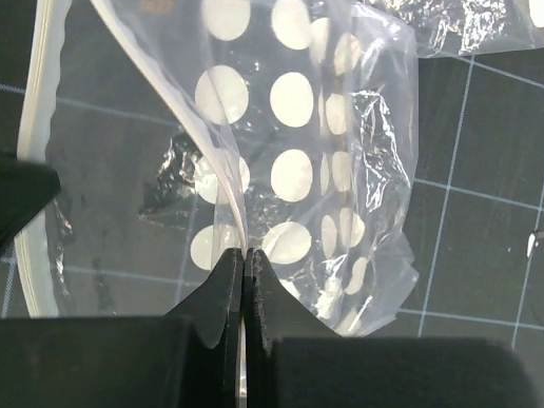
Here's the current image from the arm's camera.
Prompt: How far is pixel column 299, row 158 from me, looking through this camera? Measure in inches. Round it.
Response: Along the camera's viewing axis, pixel column 299, row 158 is 12 in out.

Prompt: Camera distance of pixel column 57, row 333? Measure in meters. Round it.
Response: The estimated depth of pixel column 57, row 333 from the camera is 0.03 m.

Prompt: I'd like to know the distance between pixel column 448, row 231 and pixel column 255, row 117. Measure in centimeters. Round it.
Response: The distance from pixel column 448, row 231 to pixel column 255, row 117 is 19 cm.

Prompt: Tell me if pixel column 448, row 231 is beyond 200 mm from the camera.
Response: yes

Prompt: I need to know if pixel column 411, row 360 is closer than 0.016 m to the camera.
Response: no

